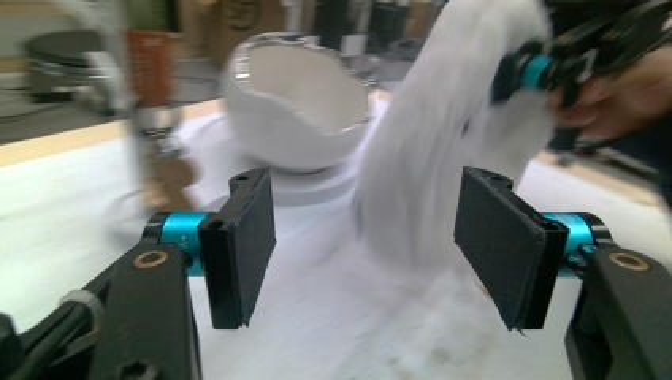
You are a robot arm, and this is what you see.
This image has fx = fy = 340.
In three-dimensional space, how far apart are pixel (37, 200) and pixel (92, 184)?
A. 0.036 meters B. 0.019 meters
A
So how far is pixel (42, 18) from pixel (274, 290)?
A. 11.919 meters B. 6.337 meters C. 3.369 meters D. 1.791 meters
D
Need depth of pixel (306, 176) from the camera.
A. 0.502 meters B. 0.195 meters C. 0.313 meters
C
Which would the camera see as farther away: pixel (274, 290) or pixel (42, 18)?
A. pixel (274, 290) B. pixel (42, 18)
B
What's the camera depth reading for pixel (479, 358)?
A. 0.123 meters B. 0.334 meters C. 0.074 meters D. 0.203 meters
D
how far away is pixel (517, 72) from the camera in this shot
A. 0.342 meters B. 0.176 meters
B
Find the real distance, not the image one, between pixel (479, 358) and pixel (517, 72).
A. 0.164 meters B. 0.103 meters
A
